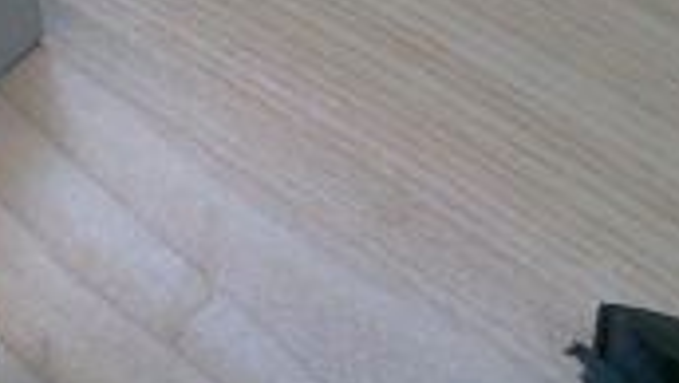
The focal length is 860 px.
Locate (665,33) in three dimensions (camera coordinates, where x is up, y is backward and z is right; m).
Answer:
(0.025, -0.156, 0.053)

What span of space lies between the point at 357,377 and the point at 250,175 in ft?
0.12

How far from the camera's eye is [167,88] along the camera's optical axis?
0.450ft

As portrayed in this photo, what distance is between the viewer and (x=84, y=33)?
14.2cm

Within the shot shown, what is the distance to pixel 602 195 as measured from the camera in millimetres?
134

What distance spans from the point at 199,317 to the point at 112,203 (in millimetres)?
23

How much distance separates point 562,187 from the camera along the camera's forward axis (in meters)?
0.13

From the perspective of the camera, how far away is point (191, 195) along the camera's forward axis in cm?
12.5

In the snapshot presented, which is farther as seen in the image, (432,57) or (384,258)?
(432,57)

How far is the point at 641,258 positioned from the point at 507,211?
0.063 feet

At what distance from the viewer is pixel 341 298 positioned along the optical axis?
118 millimetres

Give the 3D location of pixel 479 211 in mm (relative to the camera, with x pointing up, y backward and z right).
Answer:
(-3, -129, 20)

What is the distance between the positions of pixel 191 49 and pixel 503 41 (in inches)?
2.02

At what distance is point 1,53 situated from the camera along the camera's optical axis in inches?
5.23

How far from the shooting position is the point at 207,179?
127 millimetres

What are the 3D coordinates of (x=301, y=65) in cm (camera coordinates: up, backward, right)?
(2.0, -14.3, -0.7)

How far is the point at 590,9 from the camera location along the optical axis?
0.16 meters

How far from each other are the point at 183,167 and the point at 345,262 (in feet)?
0.09
